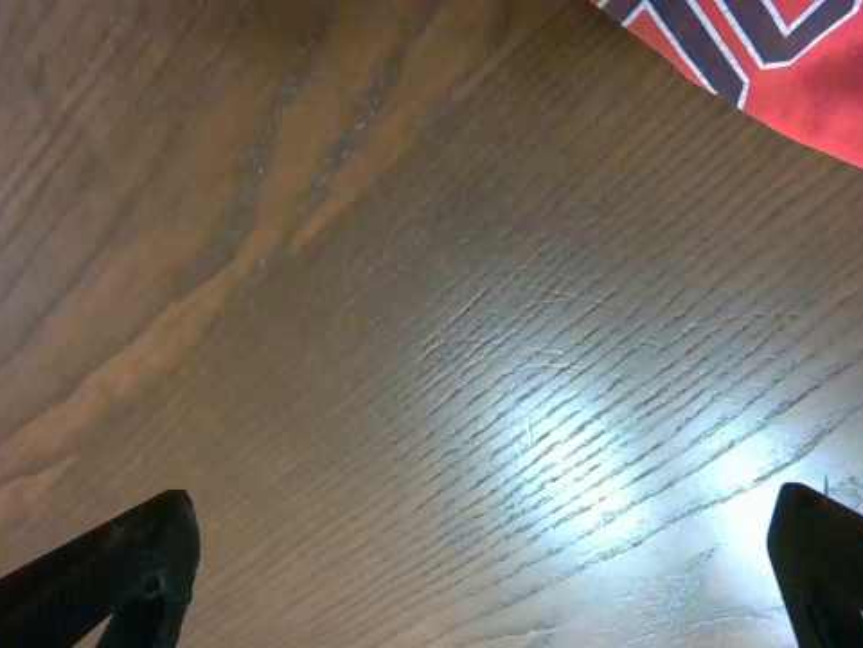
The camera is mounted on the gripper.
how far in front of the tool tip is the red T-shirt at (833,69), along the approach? About 97 millimeters.
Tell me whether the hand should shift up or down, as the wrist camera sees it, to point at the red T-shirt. Up.
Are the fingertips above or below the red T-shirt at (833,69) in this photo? Below.
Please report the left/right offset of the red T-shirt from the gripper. Right by 94 millimeters.
